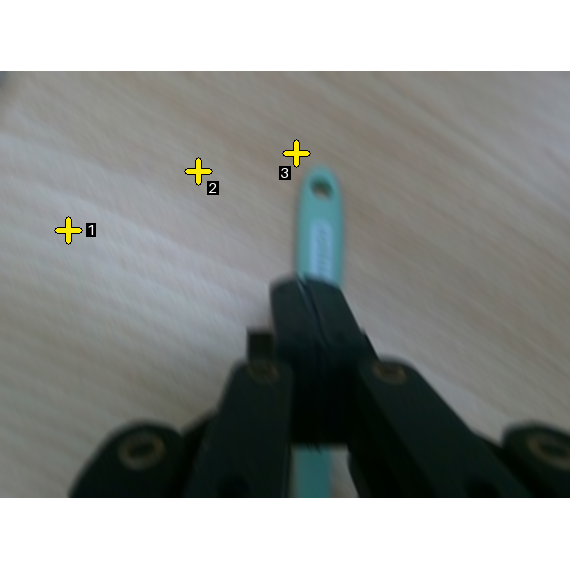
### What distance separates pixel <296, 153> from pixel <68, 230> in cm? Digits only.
8.2

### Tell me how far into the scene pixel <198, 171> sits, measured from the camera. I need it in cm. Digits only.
13.3

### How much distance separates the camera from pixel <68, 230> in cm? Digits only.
12.3

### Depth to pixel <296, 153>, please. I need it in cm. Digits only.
14.0

